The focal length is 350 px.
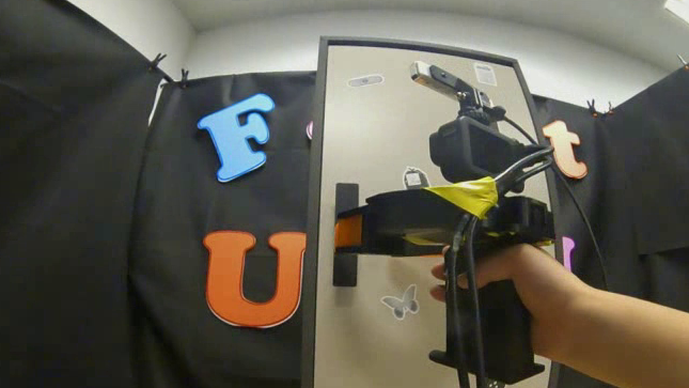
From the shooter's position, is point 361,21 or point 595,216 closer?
point 595,216

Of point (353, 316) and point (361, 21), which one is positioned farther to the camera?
point (361, 21)

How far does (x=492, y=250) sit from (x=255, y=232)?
2.524ft

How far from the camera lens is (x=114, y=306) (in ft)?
2.44

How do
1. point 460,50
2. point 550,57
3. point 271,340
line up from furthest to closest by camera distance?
point 550,57 → point 271,340 → point 460,50

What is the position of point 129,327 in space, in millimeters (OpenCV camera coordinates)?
(-626, 402, 773)

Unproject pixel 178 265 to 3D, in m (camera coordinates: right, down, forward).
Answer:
(-0.468, 0.211, 0.864)

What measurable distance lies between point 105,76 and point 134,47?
0.654 ft

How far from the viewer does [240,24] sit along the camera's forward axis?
1.79 meters

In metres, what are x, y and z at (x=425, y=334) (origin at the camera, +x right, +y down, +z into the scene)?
(0.107, 0.199, 0.395)

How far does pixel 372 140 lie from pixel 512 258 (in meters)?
0.32

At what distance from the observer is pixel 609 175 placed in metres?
1.02

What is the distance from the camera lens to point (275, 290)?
2.747ft

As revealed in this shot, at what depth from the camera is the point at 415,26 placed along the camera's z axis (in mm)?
1663

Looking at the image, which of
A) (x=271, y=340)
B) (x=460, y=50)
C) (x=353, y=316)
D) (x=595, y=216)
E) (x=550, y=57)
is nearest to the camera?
(x=353, y=316)

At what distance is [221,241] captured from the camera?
35.45 inches

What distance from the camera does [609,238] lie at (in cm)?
93.7

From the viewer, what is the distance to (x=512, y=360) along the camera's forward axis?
0.19 meters

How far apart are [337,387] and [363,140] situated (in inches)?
15.24

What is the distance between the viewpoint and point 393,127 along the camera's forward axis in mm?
505

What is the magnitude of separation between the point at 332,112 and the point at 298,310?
1.870ft

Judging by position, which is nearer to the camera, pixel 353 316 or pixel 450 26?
pixel 353 316

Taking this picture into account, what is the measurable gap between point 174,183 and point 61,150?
38.5 centimetres
